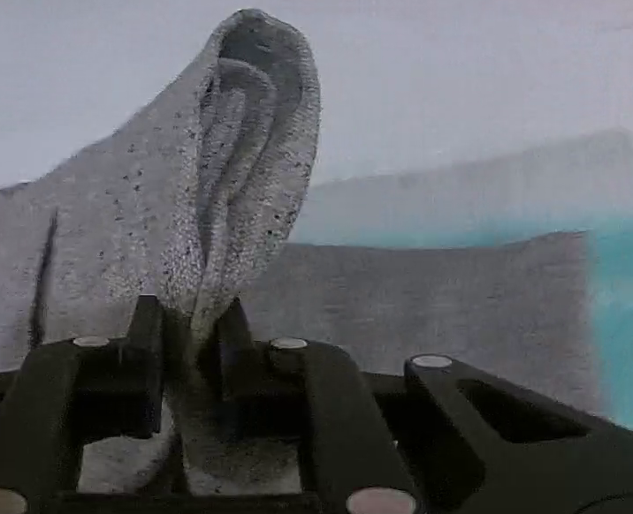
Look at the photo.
From where the camera sits, does point (460, 341) lie nearer than the grey pants located at (235, 164)? Return JSON.
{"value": false}
Does point (381, 182) or point (264, 38) sit farther from the camera? Return JSON.
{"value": "point (381, 182)"}
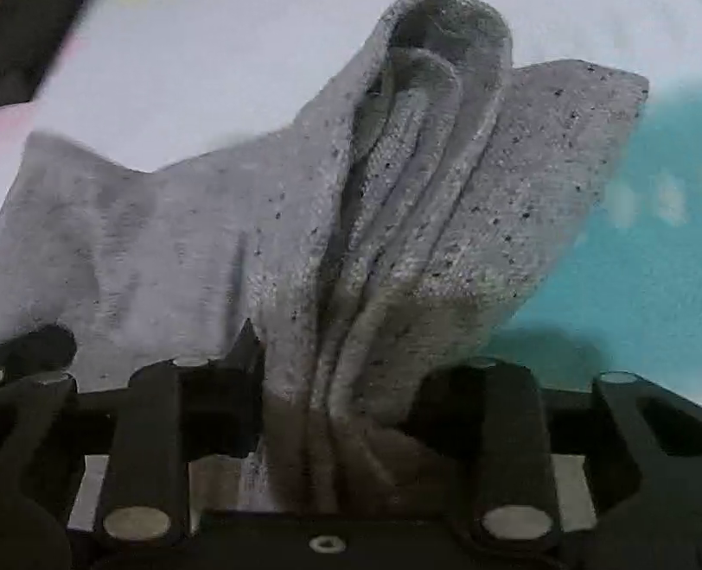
From where the camera sits, does the pants located at (411, 174) lie nearer than point (668, 114)? Return JSON.
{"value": true}
Does point (36, 9) or point (612, 312) sit farther from the camera? Return JSON.
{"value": "point (36, 9)"}
